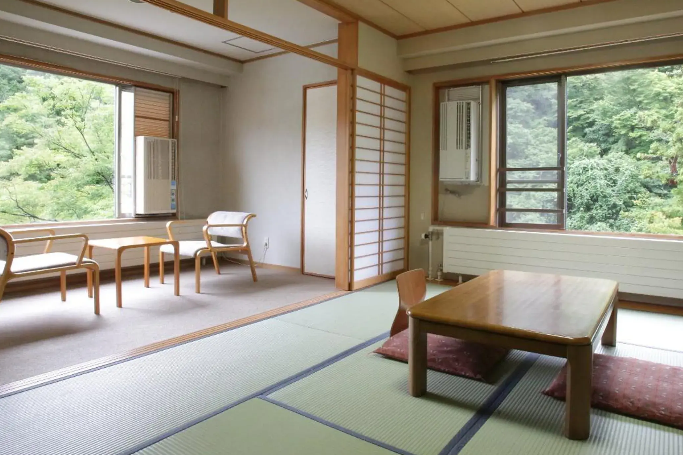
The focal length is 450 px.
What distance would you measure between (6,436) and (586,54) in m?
5.08

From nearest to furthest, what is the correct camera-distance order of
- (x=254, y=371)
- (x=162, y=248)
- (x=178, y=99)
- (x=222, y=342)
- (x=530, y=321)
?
(x=530, y=321) < (x=254, y=371) < (x=222, y=342) < (x=162, y=248) < (x=178, y=99)

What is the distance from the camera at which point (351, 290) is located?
4747 mm

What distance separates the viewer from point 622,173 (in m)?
6.59

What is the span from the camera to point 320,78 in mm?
5560

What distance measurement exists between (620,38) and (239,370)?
13.7ft

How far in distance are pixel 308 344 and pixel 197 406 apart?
0.98 metres

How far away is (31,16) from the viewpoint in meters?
4.35

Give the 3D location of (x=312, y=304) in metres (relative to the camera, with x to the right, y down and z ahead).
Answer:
(-0.25, 0.69, 4.22)

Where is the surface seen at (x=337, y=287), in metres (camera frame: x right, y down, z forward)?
(-0.03, 0.62, 4.85)

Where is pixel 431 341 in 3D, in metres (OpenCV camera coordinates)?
(0.60, 0.74, 2.97)

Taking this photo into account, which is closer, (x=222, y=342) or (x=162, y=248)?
(x=222, y=342)

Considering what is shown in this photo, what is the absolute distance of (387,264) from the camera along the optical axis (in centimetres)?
531

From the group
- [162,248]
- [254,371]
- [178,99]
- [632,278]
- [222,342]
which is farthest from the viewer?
[178,99]

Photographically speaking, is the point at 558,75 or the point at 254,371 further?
the point at 558,75

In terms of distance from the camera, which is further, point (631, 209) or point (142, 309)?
point (631, 209)

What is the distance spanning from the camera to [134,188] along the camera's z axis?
5.82 m

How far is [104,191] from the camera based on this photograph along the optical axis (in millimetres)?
6681

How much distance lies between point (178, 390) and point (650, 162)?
697 cm

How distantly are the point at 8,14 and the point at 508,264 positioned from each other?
17.4 feet

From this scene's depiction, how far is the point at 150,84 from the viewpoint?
19.4 ft

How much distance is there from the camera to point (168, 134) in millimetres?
6161

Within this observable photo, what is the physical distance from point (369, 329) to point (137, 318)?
1896 millimetres
